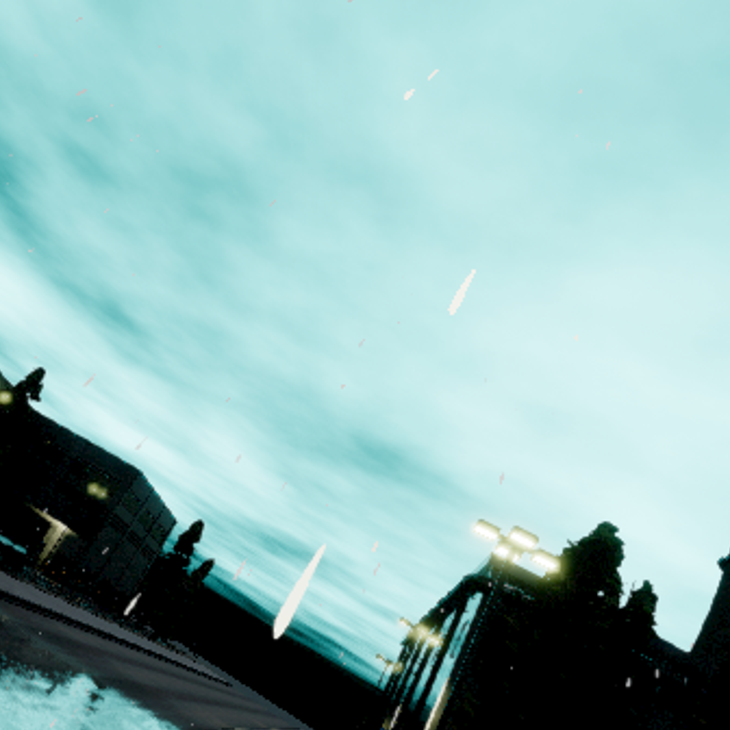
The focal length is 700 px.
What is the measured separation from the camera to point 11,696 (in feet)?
47.0

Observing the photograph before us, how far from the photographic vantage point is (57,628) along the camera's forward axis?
1281 inches

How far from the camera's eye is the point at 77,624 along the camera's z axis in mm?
40242

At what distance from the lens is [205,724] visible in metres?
33.5

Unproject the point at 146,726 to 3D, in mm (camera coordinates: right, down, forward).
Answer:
(-7274, 11834, 21926)

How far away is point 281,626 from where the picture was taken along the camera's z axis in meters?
1.51

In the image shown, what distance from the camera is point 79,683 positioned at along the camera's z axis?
21.6m

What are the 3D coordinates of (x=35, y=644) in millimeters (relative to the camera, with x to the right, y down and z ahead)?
(-12002, 10154, 23523)

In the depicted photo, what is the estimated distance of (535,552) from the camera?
21.6 meters

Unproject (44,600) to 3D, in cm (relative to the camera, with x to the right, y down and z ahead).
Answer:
(-1966, 1443, 3961)

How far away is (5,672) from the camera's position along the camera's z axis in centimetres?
1613

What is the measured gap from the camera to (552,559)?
70.1 feet
